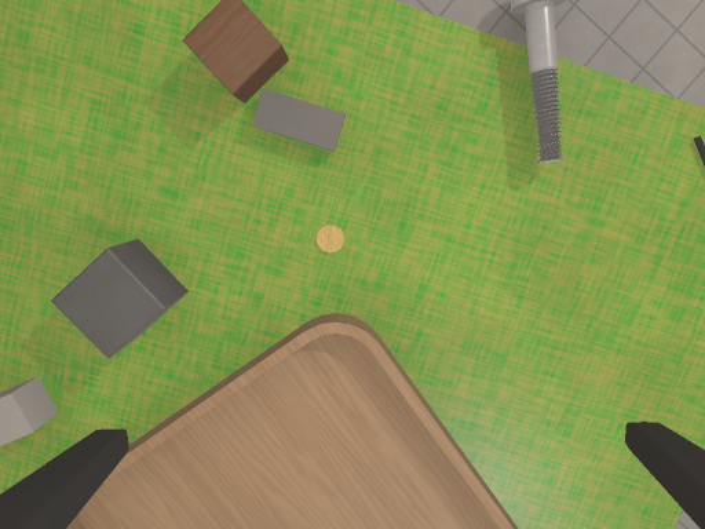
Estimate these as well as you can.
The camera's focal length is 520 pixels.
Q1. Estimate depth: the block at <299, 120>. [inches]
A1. 12.3 in.

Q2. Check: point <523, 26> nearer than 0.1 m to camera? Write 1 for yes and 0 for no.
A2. 0

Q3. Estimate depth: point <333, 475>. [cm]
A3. Around 36.2 cm.

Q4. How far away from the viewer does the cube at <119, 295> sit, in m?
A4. The depth is 0.296 m.

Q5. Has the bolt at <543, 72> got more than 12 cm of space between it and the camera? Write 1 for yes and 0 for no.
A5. 1

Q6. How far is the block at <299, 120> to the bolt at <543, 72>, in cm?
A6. I get 14.4 cm.

